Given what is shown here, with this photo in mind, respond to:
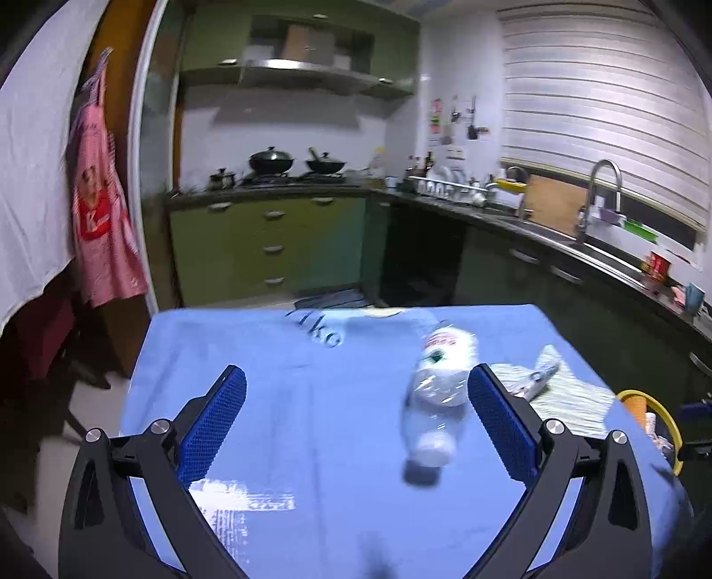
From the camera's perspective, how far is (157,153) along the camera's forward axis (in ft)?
3.31

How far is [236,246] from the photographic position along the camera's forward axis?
1.53 m

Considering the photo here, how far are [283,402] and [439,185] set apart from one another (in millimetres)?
1582

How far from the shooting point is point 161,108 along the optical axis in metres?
0.93

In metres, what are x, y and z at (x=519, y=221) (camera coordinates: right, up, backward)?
(0.839, 0.366, -1.168)

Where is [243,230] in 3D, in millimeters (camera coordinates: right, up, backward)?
(-657, 379, -1516)

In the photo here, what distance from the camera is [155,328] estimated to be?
0.32m

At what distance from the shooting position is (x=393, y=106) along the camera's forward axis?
2.00m

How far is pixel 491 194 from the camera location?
4.909 ft

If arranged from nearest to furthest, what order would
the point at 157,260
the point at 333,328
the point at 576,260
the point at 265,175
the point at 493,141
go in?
the point at 333,328, the point at 576,260, the point at 157,260, the point at 493,141, the point at 265,175

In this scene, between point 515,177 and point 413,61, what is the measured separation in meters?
1.29

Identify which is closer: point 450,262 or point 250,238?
point 450,262

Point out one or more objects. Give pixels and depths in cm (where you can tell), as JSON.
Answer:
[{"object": "clear crushed plastic bottle", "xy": [438, 397]}, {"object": "silver wrapper", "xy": [536, 379], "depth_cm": 25.9}, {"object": "sink counter", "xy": [579, 241], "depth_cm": 94.2}, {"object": "table", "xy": [312, 401], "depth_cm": 26.4}, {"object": "pink apron", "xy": [103, 223]}]

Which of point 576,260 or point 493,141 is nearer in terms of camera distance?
point 576,260

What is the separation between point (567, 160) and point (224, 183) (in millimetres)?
2071

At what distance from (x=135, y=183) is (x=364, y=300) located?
161.2 cm

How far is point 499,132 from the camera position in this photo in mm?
1357

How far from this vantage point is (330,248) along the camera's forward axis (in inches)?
72.57
